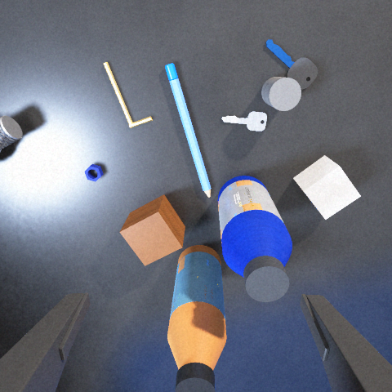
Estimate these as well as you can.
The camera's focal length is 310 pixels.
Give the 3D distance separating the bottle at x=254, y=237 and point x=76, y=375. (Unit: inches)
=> approximately 15.8 in
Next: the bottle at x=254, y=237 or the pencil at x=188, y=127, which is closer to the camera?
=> the bottle
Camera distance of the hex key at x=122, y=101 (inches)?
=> approximately 12.4 in
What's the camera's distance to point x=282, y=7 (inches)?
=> approximately 11.1 in
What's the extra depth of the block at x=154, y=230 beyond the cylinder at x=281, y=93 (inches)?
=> approximately 1.9 in
